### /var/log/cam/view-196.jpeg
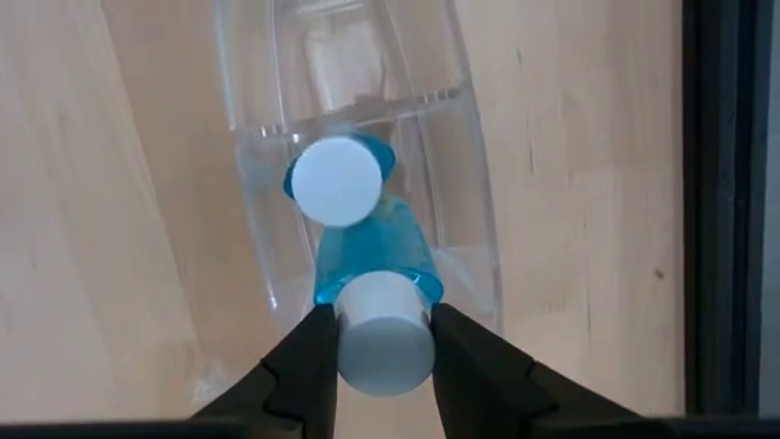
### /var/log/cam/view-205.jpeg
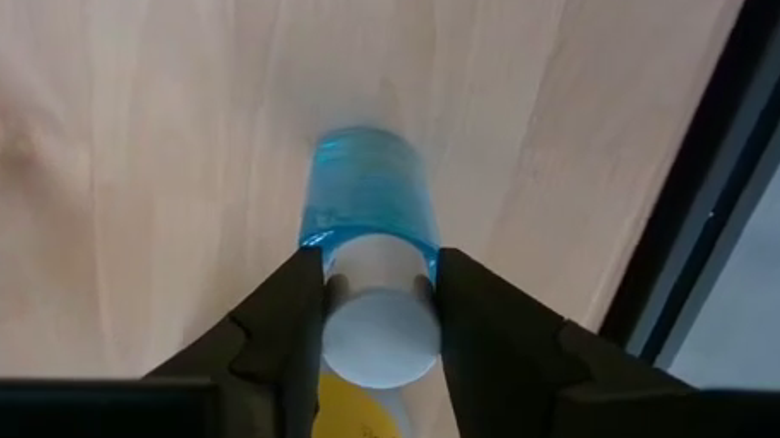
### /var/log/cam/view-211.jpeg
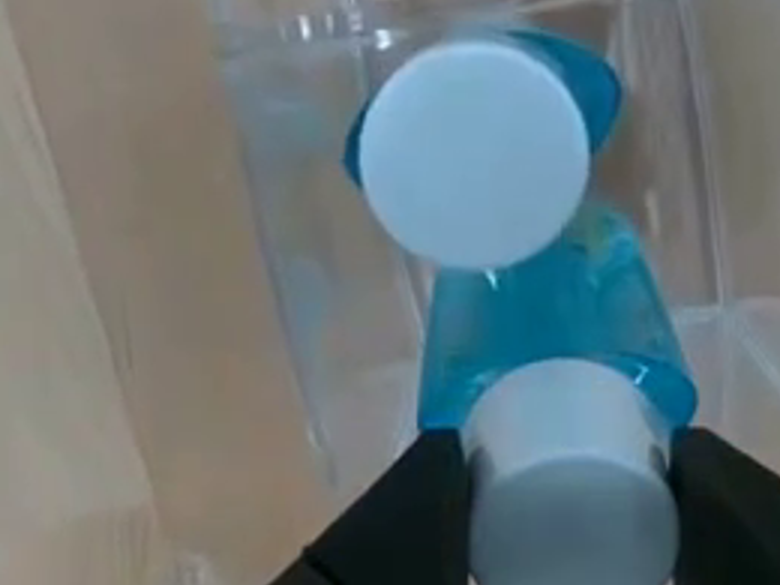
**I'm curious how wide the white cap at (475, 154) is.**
I'd estimate 2.3 cm.

